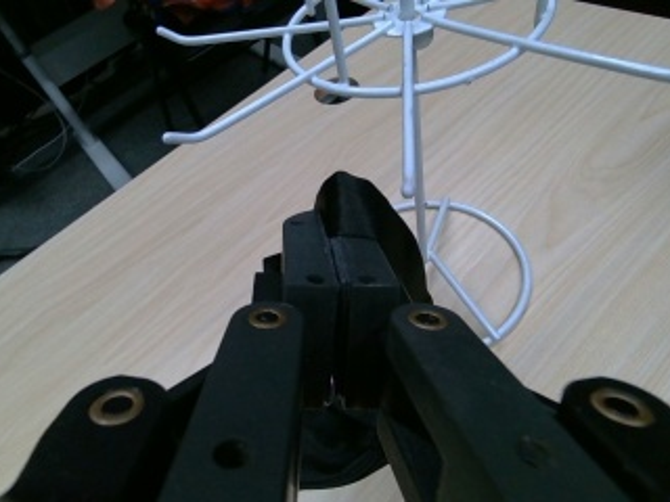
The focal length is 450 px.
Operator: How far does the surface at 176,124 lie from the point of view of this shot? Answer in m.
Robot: 1.47 m from the camera.
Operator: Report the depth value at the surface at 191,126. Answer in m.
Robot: Maybe 1.44 m.
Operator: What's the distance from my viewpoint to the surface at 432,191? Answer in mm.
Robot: The depth is 388 mm.
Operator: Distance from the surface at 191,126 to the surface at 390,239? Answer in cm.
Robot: About 146 cm.
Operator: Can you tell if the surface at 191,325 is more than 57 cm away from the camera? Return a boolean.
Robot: false
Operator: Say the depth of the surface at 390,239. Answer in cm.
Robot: The depth is 12 cm.
